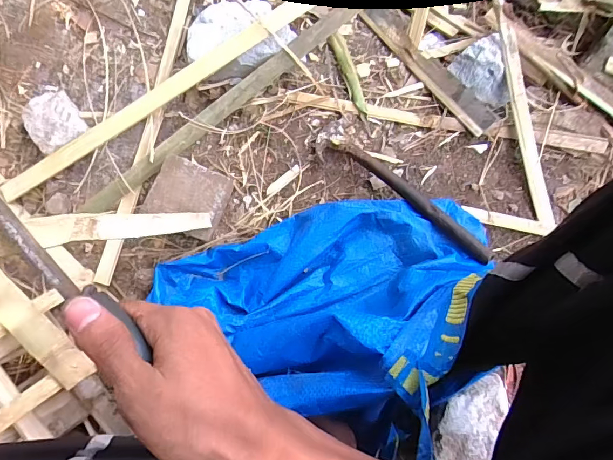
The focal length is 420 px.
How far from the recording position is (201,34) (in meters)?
0.631

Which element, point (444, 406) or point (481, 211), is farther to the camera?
point (481, 211)

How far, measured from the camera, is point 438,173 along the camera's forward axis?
2.139 ft

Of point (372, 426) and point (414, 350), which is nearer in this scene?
point (414, 350)

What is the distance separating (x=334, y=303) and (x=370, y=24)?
46.8 centimetres

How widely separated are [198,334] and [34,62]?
0.658 m

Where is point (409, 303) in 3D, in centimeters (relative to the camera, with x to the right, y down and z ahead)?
(11.0, 7.8, 44.8)

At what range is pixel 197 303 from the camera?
0.543 metres

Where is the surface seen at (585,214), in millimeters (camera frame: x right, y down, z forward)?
(197, -11, 294)

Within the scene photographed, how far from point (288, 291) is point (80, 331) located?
348 millimetres

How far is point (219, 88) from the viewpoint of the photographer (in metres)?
0.664

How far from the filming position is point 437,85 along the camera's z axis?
2.165 ft

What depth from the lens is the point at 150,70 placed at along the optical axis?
67.7cm

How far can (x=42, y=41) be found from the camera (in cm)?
68.1

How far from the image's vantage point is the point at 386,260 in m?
0.564

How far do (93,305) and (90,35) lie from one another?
0.625 meters

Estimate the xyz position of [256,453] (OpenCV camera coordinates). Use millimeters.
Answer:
(-27, 122, 227)

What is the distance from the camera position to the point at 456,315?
38.1 centimetres

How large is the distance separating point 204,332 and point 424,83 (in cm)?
57.1

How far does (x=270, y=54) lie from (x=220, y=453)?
0.553 metres

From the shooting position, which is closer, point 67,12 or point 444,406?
point 444,406

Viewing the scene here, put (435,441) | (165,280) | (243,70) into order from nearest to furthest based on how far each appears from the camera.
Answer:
1. (435,441)
2. (165,280)
3. (243,70)

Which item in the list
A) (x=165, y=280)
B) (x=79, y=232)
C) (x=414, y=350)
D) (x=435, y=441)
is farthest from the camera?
(x=165, y=280)
